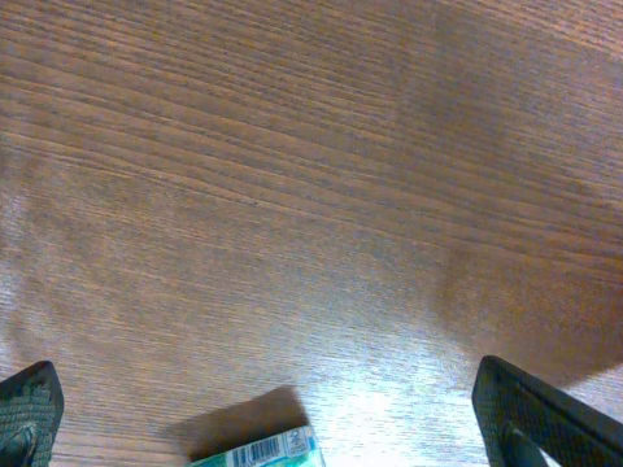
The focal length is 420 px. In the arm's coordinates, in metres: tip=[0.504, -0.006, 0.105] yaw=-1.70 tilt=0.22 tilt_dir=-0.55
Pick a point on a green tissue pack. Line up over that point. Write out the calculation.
Green tissue pack: pixel (288, 449)
Spot straight below the gripper: (247, 245)
Gap right in the image ~ 0.021 m
Gap up in the image ~ -0.107 m
Image right, in the arm's axes = (cos(yaw), sin(yaw)) = (cos(-1.70), sin(-1.70)) = (-0.129, -0.992)
Image up, in the arm's axes = (-sin(yaw), cos(yaw)) = (0.992, -0.129)
Move = gap right * image right + gap up * image up = 0.021 * (-0.129, -0.992) + (-0.107) * (0.992, -0.129) = (-0.109, -0.007) m
New position = tip + move = (0.504, -0.006) + (-0.109, -0.007) = (0.395, -0.013) m
Distance to move = sqrt((-0.109)**2 + (-0.007)**2) = 0.109 m
Lined up before the move (within 0.02 m)? 0.109 >= 0.02, so no
